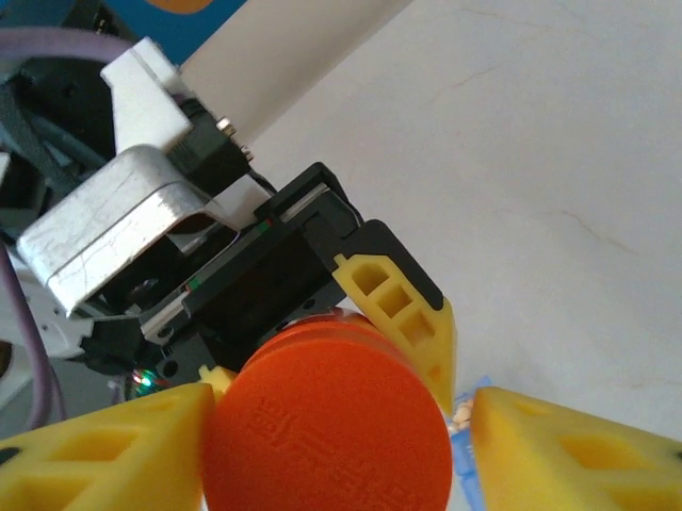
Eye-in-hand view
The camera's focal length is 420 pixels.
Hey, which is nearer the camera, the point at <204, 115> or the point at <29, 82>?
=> The point at <204, 115>
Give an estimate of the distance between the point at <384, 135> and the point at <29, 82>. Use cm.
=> 44 cm
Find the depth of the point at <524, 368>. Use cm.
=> 36 cm
